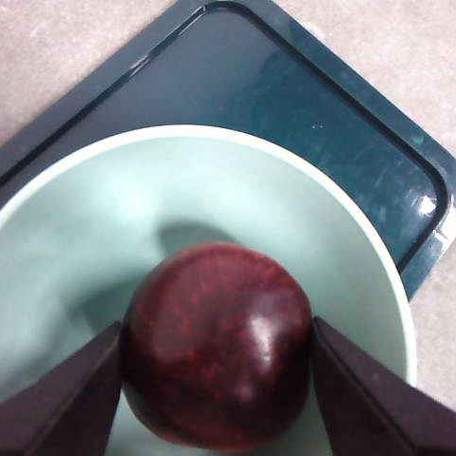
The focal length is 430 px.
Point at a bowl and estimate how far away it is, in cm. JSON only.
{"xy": [52, 271], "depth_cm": 14.0}
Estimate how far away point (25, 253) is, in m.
0.12
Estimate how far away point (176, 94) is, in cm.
19.2
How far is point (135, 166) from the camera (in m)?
0.13
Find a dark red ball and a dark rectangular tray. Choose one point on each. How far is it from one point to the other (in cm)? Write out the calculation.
Dark red ball: at (217, 330), depth ~ 10.5 cm
Dark rectangular tray: at (236, 66), depth ~ 20.0 cm
Gap across the image ~ 10.0 cm
Depth gap = 20.0 - 10.5 = 9.5 cm
Distance = sqrt(gap across the image**2 + depth gap**2) = sqrt(10.0**2 + 9.5**2) = 13.8 cm
